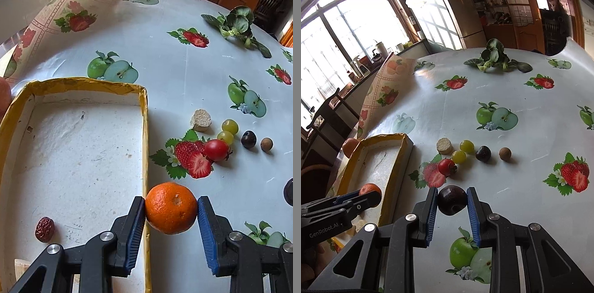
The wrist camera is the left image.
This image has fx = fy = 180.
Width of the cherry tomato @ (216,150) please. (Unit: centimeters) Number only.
3.6
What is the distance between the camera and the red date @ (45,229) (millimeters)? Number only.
149
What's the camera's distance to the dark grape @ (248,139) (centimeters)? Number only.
26.2
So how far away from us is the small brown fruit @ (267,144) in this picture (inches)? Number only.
10.7
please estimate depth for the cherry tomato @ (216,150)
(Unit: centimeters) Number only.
23.5
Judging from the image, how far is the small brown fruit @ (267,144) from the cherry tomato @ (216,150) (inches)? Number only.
4.1
